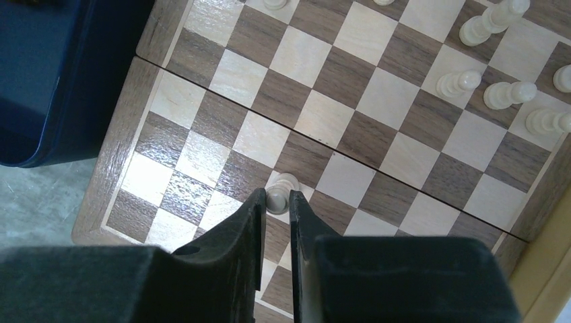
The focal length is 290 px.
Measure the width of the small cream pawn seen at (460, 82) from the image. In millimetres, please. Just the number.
13
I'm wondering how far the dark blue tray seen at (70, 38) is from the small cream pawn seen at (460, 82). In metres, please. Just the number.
0.22
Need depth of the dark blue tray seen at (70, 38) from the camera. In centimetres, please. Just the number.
16
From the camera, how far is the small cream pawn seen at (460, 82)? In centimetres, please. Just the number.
16
